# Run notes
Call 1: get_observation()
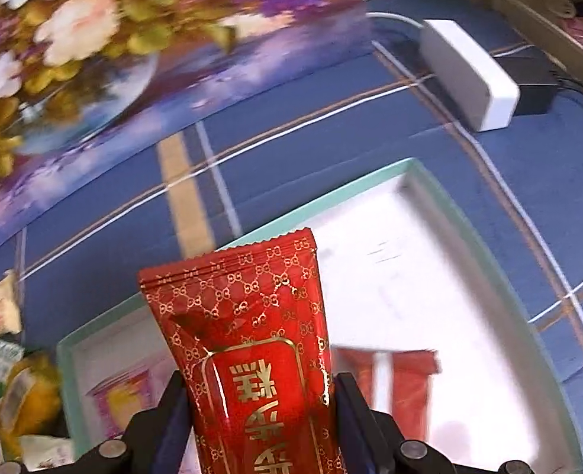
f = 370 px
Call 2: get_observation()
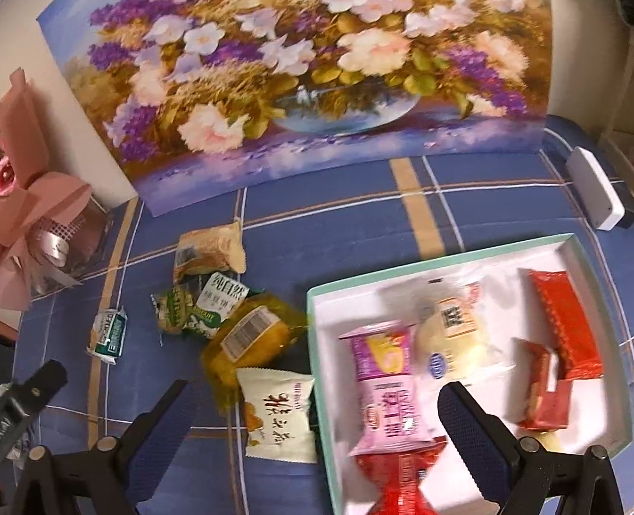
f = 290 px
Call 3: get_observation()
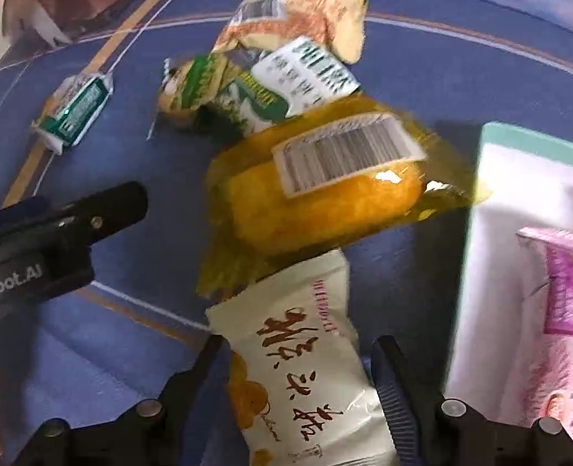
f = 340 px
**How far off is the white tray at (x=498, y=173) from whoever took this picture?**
About 0.138 meters from the camera.

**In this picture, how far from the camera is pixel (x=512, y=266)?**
The camera is 0.124 meters from pixel (x=512, y=266).

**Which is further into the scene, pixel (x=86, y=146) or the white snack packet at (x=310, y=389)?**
Looks like pixel (x=86, y=146).

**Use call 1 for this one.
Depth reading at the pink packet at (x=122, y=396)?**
It's about 0.191 meters away.

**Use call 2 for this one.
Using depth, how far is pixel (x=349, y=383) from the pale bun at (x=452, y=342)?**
I'd say 0.094 meters.

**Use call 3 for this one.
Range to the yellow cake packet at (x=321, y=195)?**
The yellow cake packet at (x=321, y=195) sits about 0.113 meters away.

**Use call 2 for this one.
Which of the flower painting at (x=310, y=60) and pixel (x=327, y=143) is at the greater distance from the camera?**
Pixel (x=327, y=143), by depth.

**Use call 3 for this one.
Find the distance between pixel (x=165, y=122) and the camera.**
Around 0.201 meters.

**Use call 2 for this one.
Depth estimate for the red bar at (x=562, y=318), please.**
That's 0.184 meters.

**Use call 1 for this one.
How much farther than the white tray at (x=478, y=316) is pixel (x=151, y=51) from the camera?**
About 0.067 meters.

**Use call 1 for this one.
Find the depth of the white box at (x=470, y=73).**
0.245 meters.

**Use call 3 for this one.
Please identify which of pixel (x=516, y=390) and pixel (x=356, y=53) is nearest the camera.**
Pixel (x=516, y=390) is the nearer one.

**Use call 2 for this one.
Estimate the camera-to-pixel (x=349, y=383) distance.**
It's 0.224 meters away.

